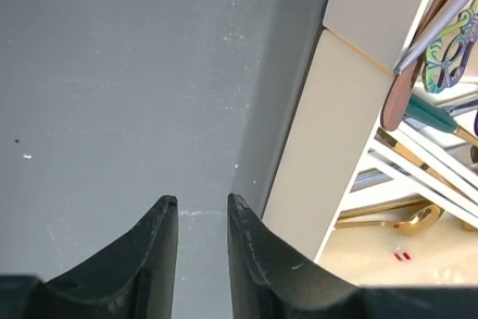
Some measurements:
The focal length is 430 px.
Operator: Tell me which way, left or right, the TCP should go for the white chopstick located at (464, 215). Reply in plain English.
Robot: Right!
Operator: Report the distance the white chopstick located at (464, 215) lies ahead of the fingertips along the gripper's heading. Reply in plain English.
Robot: Roughly 3.9 in.
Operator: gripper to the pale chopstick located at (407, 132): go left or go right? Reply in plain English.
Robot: My answer: right.
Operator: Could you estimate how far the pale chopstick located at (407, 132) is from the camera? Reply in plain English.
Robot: I'd estimate 11.3 in.
